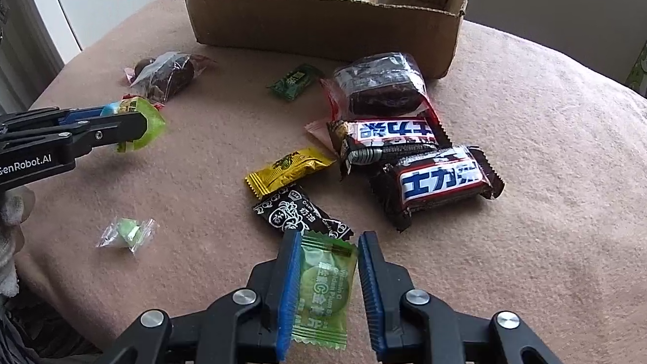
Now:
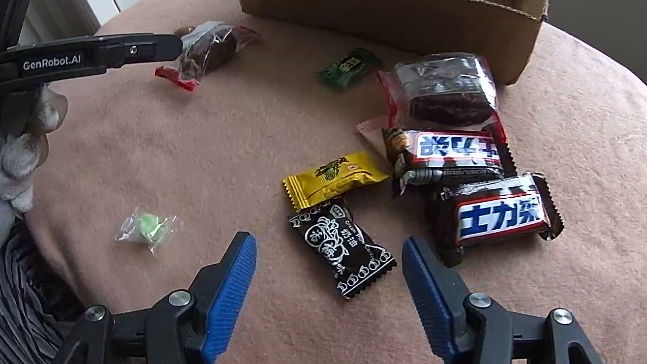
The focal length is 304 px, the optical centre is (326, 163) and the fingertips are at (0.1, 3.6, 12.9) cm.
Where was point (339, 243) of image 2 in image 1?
[299, 220]
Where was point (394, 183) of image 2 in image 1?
[341, 166]
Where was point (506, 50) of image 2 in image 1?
[432, 48]
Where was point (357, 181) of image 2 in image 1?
[309, 167]
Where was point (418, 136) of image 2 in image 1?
[358, 124]
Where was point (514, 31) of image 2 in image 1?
[437, 28]
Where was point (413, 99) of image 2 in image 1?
[350, 95]
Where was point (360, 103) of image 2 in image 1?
[307, 109]
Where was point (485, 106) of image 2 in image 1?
[414, 93]
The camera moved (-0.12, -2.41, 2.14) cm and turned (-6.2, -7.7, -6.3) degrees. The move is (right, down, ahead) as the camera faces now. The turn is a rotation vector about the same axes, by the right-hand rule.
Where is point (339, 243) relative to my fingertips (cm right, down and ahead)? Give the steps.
Same point in image 1: (299, 220)
Lens distortion: small
With the camera's turn undone = (299, 220) rotated by (6.2, 7.7, 6.3) degrees = (336, 185)
Parallax in y = 185 - 243 = -58 px
Pixels from centre = 185 - 163 = 22 px
Depth = (focal length * move down - pixels from centre * move ahead) / parallax = (304 * (-2.41) - 22 * 2.14) / (-58) = (-732.64 - 47.08) / (-58) = -779.72 / (-58) = 13.4 cm
Right of the camera = (x - centre x) * depth / focal length = (339 - 326) * 13.4 / 304 = 0.6 cm
Down from the camera = (y - centre y) * depth / focal length = (243 - 163) * 13.4 / 304 = 3.5 cm
Offset = (right, down, depth) - fingertips = (0.6, 3.5, 13.4) - (0.1, 3.6, 12.9) = (0.5, -0.1, 0.5) cm
Is that point where the fingertips would close? yes
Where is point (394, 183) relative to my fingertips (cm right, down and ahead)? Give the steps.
Same point in image 1: (341, 166)
Lens distortion: small
With the camera's turn undone = (341, 166) rotated by (6.2, 7.7, 6.3) degrees = (384, 137)
Parallax in y = 137 - 183 = -46 px
Pixels from centre = 137 - 163 = -26 px
Depth = (focal length * move down - pixels from centre * move ahead) / parallax = (304 * (-2.41) - (-26) * 2.14) / (-46) = (-732.64 - (-55.64)) / (-46) = -677 / (-46) = 14.7 cm
Right of the camera = (x - centre x) * depth / focal length = (394 - 326) * 14.7 / 304 = 3.3 cm
Down from the camera = (y - centre y) * depth / focal length = (183 - 163) * 14.7 / 304 = 1.0 cm
Offset = (right, down, depth) - fingertips = (3.3, 1.0, 14.7) - (0.1, 3.6, 12.9) = (3.2, -2.6, 1.8) cm
Is that point where the fingertips would close? no
